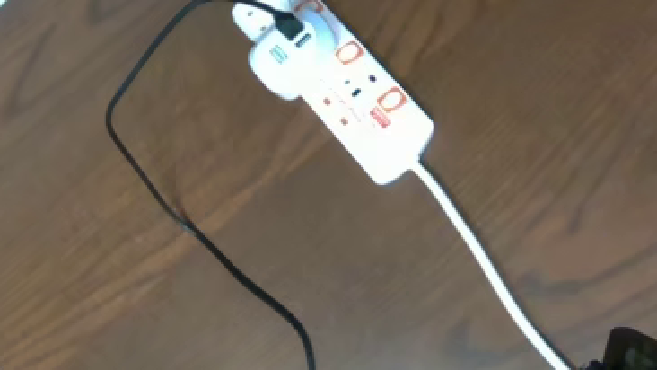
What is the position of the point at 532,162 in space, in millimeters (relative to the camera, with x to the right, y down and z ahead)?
(156, -17, 462)

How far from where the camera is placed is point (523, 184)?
0.46m

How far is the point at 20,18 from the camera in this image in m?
0.59

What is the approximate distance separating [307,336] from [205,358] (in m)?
0.10

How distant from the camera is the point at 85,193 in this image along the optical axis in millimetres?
550

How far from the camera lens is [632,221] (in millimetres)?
442

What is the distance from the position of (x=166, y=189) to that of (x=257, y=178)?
3.56 inches

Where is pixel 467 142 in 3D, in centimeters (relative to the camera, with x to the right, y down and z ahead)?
(11.0, -3.4, 47.5)

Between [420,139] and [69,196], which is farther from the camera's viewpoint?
[69,196]

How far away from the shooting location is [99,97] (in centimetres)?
55.8

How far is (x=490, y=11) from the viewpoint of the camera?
48.3cm

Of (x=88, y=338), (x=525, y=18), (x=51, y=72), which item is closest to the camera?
(x=525, y=18)

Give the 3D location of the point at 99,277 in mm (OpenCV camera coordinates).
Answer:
(-217, 88, 536)

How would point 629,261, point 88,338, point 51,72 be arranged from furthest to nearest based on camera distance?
point 51,72 → point 88,338 → point 629,261

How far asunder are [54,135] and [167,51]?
0.14 meters

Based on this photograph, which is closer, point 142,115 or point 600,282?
point 600,282

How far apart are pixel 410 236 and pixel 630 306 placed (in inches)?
6.49

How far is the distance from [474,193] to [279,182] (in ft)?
0.53

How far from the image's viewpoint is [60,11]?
1.906 feet

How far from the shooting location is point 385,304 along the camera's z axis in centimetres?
47.5

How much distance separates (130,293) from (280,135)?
202 mm

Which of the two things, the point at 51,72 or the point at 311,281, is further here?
the point at 51,72

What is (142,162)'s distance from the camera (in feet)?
1.77
